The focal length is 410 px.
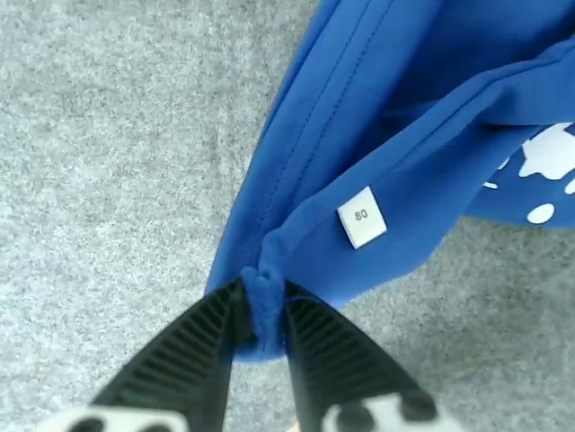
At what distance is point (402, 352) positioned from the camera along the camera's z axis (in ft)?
0.789

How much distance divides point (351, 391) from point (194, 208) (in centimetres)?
13.1

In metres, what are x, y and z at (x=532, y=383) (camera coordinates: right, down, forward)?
(0.159, 0.108, 0.258)

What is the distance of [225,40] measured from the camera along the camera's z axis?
162mm

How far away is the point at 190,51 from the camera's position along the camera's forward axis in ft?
0.537

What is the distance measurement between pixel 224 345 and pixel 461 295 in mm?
164

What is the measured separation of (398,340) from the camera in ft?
0.777

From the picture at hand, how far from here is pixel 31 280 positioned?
21.6 centimetres

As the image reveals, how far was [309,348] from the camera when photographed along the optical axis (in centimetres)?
9.9

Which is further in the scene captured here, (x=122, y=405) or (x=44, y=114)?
(x=44, y=114)

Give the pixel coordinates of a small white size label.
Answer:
[361, 217]

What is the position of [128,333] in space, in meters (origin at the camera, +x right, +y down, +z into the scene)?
(-0.086, 0.068, 0.234)

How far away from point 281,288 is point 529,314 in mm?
177

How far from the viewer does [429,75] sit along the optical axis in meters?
0.179

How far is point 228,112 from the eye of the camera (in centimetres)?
17.5

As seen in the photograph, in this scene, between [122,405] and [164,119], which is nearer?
[122,405]

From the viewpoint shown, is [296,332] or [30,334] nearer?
[296,332]

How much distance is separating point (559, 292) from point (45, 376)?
30.1 centimetres
